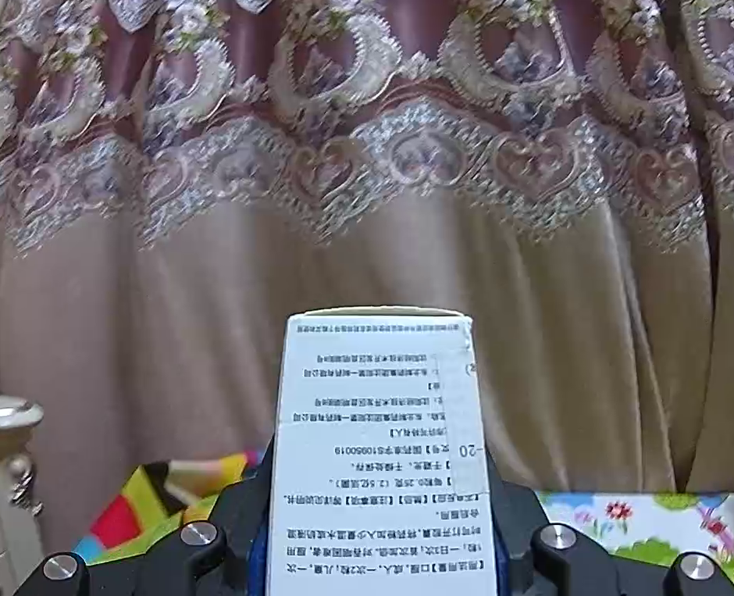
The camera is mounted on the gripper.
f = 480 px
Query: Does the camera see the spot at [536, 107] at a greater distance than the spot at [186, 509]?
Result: Yes
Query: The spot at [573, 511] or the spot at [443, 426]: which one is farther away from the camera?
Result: The spot at [573, 511]
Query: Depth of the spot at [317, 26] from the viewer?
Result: 63.9 centimetres
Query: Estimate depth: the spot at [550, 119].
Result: 59.0 centimetres
